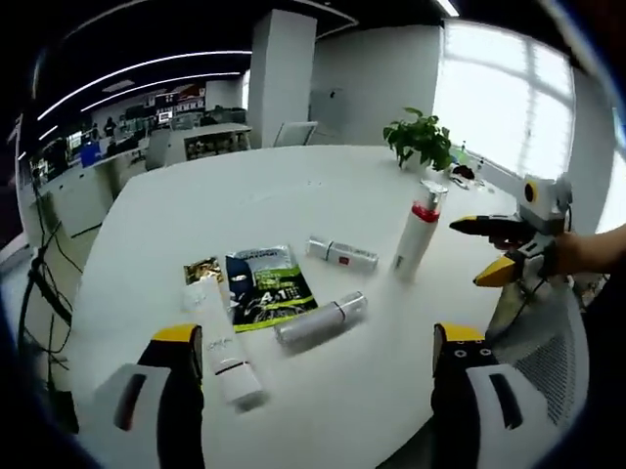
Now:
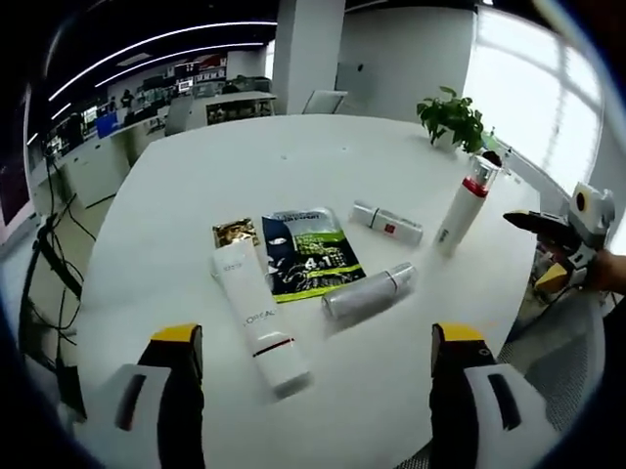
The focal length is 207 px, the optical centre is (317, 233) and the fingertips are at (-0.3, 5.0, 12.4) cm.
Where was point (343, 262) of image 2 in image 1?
[298, 295]
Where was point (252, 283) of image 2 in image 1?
[215, 315]
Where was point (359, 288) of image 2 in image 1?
[308, 319]
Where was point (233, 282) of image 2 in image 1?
[199, 315]
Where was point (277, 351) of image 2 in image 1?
[233, 371]
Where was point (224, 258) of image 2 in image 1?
[192, 294]
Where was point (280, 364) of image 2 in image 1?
[235, 382]
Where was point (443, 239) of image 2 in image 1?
[399, 266]
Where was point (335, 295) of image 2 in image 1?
[285, 326]
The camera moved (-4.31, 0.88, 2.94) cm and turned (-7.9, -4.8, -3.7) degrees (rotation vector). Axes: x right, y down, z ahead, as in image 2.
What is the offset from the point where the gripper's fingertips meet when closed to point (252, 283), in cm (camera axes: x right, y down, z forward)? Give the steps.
In image 1: (215, 315)
Lens distortion: too large to triangulate
Depth by eye ~ 21.3 cm
Right of the camera ~ -7.1 cm
Down from the camera ~ 5.4 cm
From the fingertips = (right, down, depth) - fingertips = (-7.1, 5.4, 21.3) - (-0.3, 5.0, 12.4) = (-6.8, 0.4, 8.9) cm
Between the fingers? no
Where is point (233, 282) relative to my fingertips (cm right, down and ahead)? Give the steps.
In image 1: (199, 315)
Lens distortion: too large to triangulate
Depth by eye ~ 21.2 cm
Right of the camera ~ -9.4 cm
Down from the camera ~ 5.5 cm
From the fingertips = (right, down, depth) - fingertips = (-9.4, 5.5, 21.2) - (-0.3, 5.0, 12.4) = (-9.1, 0.5, 8.8) cm
Between the fingers? no
